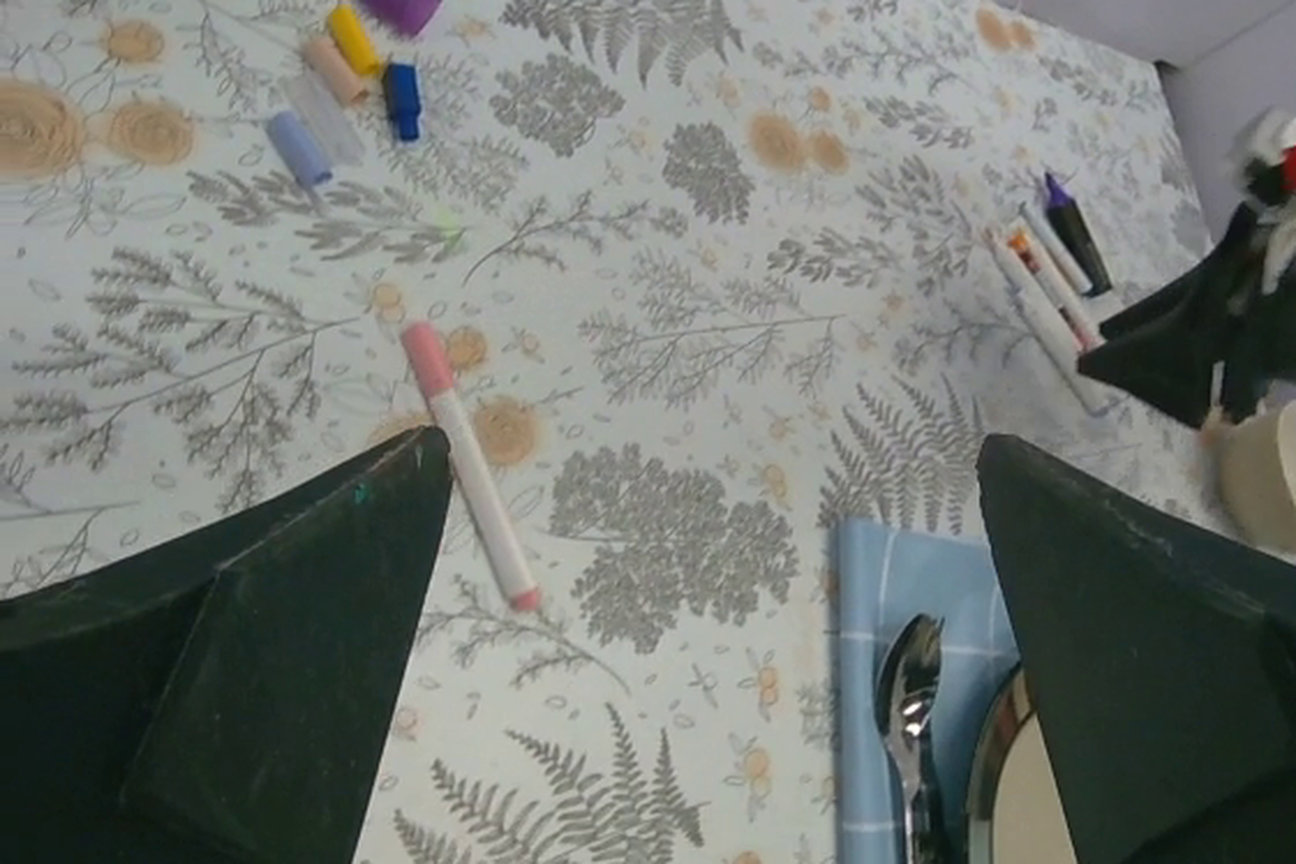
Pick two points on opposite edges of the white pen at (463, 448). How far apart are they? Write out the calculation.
Physical size ≈ 12.4 cm
Edge pixels: (414, 323), (528, 609)
Apparent size = √((528 − 414)² + (609 − 323)²) = 308 px
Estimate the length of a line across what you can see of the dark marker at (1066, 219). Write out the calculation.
Physical size ≈ 9.3 cm
Edge pixels: (1046, 179), (1102, 291)
Apparent size = √((1102 − 1046)² + (291 − 179)²) = 125 px
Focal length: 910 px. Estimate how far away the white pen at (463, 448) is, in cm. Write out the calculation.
Depth = focal length × physical size ÷ apparent size = 910 × 12.4 ÷ 308 = 36.6 cm
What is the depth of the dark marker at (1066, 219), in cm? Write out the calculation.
Depth = focal length × physical size ÷ apparent size = 910 × 9.3 ÷ 125 = 67.7 cm
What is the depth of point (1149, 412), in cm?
66.5
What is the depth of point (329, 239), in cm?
36.7
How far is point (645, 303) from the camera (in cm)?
44.4
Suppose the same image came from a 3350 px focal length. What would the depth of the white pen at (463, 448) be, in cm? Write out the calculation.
Depth = focal length × physical size ÷ apparent size = 3350 × 12.4 ÷ 308 = 134.9 cm
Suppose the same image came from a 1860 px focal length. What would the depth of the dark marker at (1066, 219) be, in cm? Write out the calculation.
Depth = focal length × physical size ÷ apparent size = 1860 × 9.3 ÷ 125 = 138.4 cm
